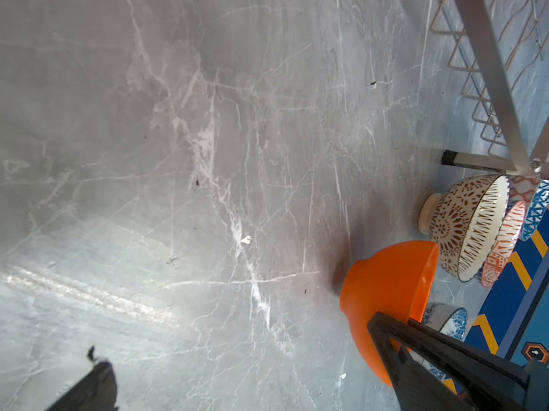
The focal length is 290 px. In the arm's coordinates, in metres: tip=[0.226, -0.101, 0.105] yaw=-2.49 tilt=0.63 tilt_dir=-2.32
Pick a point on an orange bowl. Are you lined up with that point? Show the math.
Orange bowl: at (388, 283)
Spot straight below the gripper: (156, 255)
Gap right in the image ≈ 0.149 m
Gap up in the image ≈ -0.044 m
Image right, in the arm's axes = (cos(yaw), sin(yaw)) = (cos(-2.49), sin(-2.49)) = (-0.795, -0.606)
Image up, in the arm's axes = (-sin(yaw), cos(yaw)) = (0.606, -0.795)
Move = gap right × image right + gap up × image up = 0.149 × (-0.795, -0.606) + (-0.044) × (0.606, -0.795) = (-0.145, -0.055) m
Target = tip + move = (0.226, -0.101) + (-0.145, -0.055) = (0.081, -0.156) m
Distance to move = √((-0.145)² + (-0.055)²) = 0.155 m
Lined up (within 0.02 m)? 0.155 ≥ 0.02, so no
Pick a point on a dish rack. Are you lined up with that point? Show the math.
Dish rack: at (481, 24)
Spot straight below the gripper: (156, 255)
Gap right in the image ≈ 0.147 m
Gap up in the image ≈ 0.110 m
Image right, in the arm's axes = (cos(yaw), sin(yaw)) = (cos(-2.49), sin(-2.49)) = (-0.795, -0.606)
Image up, in the arm's axes = (-sin(yaw), cos(yaw)) = (0.606, -0.795)
Move = gap right × image right + gap up × image up = 0.147 × (-0.795, -0.606) + 0.110 × (0.606, -0.795) = (-0.050, -0.177) m
Target = tip + move = (0.226, -0.101) + (-0.050, -0.177) = (0.176, -0.278) m
Distance to move = √((-0.050)² + (-0.177)²) = 0.184 m
Lined up (within 0.02 m)? 0.184 ≥ 0.02, so no
